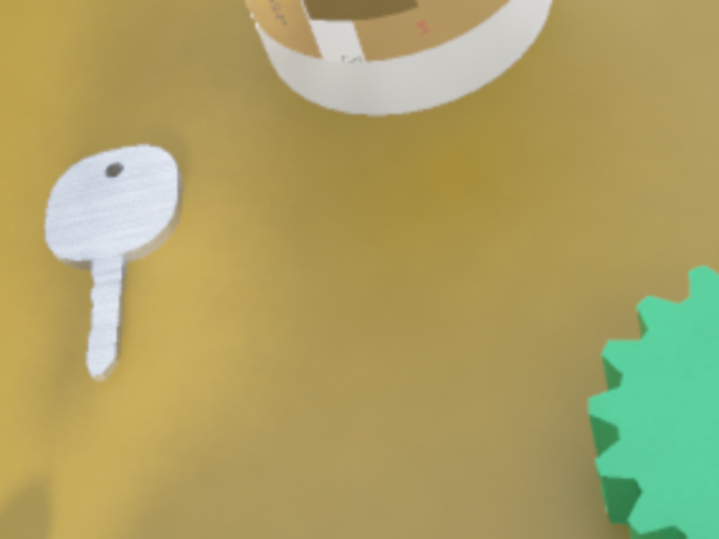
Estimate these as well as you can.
real distance the point at [262, 406] to the key seen at [112, 231] (inches) ... 2.0
camera depth of the key seen at [112, 231] (inches) ... 9.4
the point at [378, 99] range from camera (inches) ... 9.5
the point at [262, 406] distance from viewpoint (inches) ... 8.3
